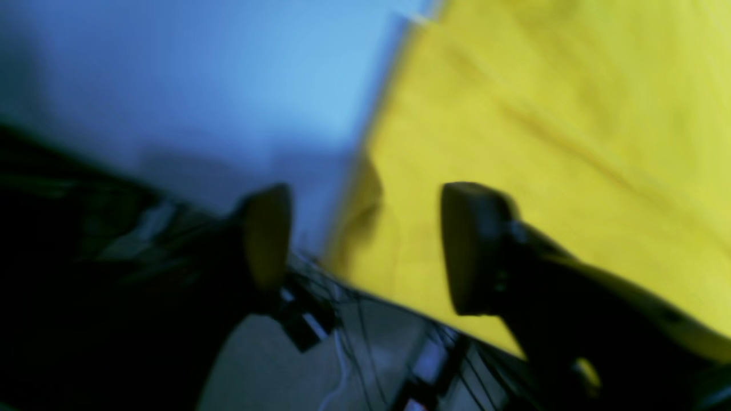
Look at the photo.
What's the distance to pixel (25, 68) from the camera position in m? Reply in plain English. Pixel (25, 68) sits about 0.148 meters away.
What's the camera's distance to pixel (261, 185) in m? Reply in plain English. Somewhere near 0.156 meters.
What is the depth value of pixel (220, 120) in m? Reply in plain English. Close to 0.153 meters.
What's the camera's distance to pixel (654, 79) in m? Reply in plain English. 0.170 meters.
